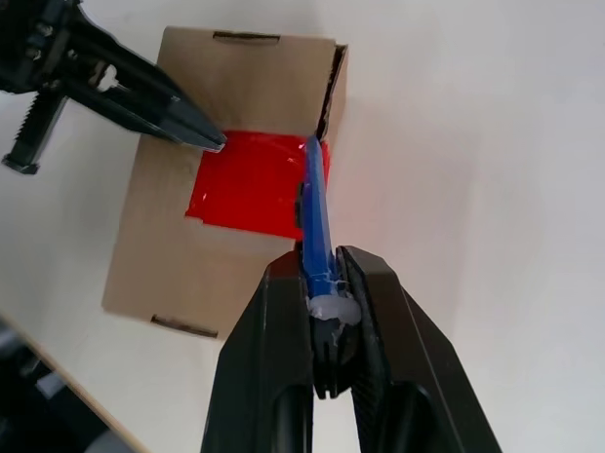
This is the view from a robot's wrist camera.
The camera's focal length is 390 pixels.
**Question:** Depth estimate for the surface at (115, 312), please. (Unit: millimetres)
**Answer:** Maybe 173 mm.

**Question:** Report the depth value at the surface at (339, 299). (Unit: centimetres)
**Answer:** The surface at (339, 299) sits about 7 cm away.

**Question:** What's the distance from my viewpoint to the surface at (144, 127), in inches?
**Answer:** 7 in from the camera.

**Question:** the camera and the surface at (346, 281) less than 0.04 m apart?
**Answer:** no

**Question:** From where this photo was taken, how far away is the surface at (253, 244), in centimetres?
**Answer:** Around 17 cm.

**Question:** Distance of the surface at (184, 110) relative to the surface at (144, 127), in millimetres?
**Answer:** 20 mm or so.

